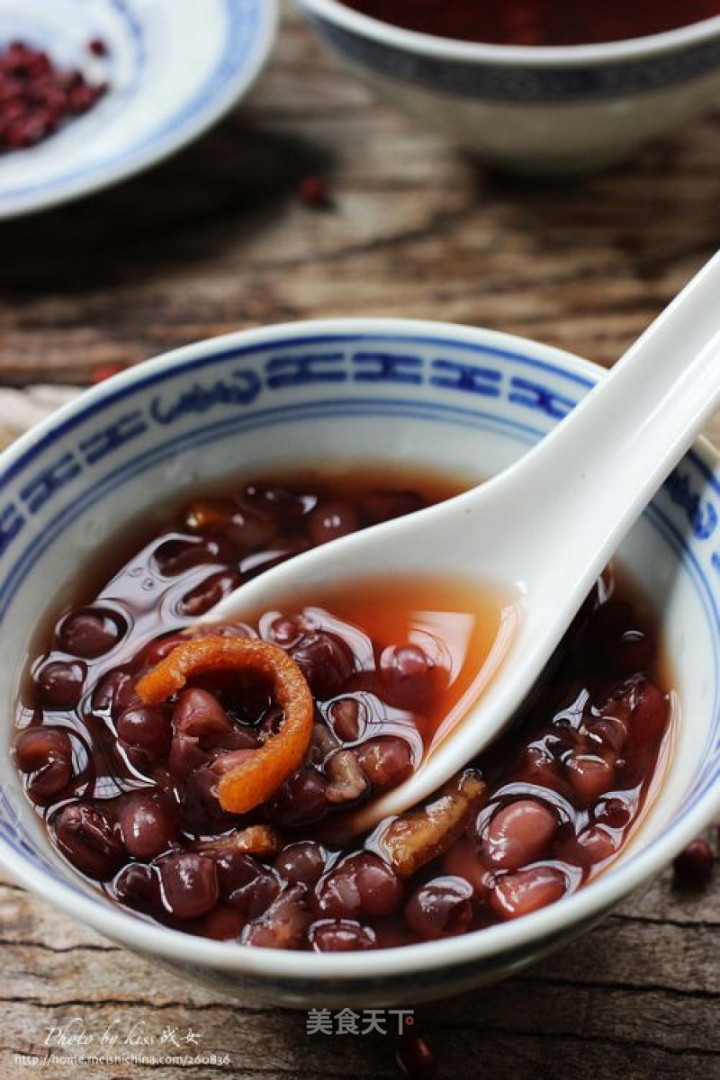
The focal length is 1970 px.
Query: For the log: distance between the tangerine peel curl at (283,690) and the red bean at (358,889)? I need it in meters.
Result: 0.028
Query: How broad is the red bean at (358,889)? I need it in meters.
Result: 0.008
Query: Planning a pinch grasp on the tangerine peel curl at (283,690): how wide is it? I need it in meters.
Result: 0.022
